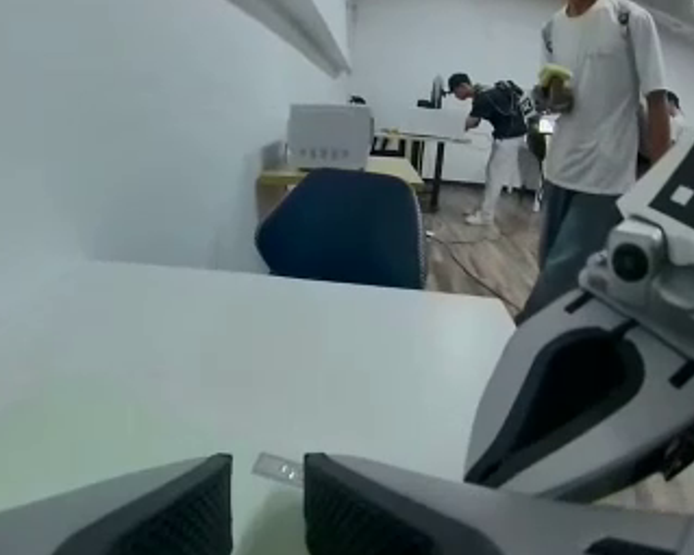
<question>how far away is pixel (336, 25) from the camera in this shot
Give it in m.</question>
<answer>2.168 m</answer>
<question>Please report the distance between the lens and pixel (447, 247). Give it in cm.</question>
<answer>278.5 cm</answer>
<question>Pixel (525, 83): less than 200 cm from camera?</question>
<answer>No</answer>
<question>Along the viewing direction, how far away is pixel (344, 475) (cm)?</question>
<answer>9.4 cm</answer>
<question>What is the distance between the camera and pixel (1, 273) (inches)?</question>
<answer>10.2 in</answer>
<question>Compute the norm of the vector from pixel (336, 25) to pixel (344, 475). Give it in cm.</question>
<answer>283.7 cm</answer>
